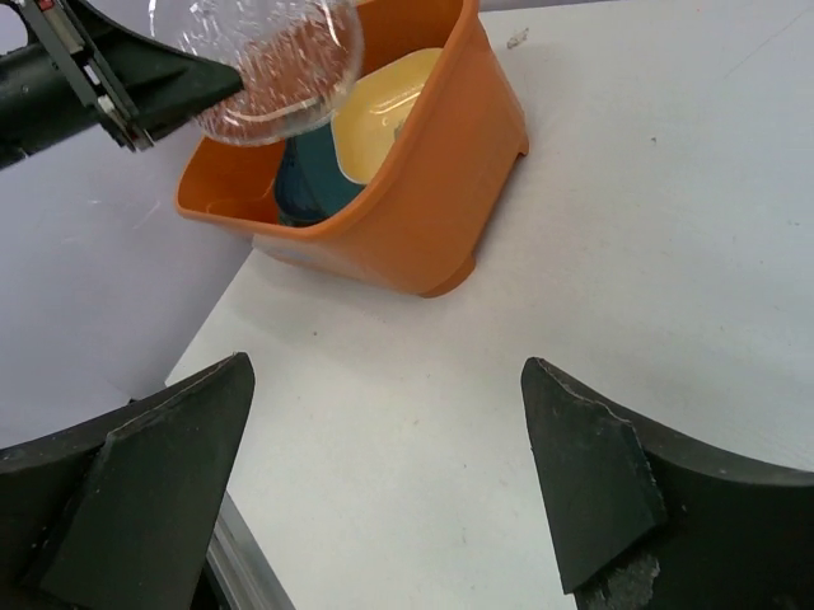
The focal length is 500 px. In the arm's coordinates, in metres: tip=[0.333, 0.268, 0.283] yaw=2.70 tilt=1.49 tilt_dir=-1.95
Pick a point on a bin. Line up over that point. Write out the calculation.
Bin: pixel (421, 191)
Spot straight below the gripper: (625, 516)
Error right in the picture ≈ -0.073 m
Error up in the picture ≈ 0.234 m
Picture right, in the arm's axes = (cos(yaw), sin(yaw)) = (cos(2.70), sin(2.70)) = (-0.904, 0.427)
Picture up, in the arm's axes = (-sin(yaw), cos(yaw)) = (-0.427, -0.904)
Move = error right × picture right + error up × picture up = -0.073 × (-0.904, 0.427) + 0.234 × (-0.427, -0.904) = (-0.034, -0.243) m
New position = tip + move = (0.333, 0.268) + (-0.034, -0.243) = (0.299, 0.025) m
Distance to move = √((-0.034)² + (-0.243)²) = 0.245 m
Lined up before the move (within 0.02 m)? 0.245 ≥ 0.02, so no
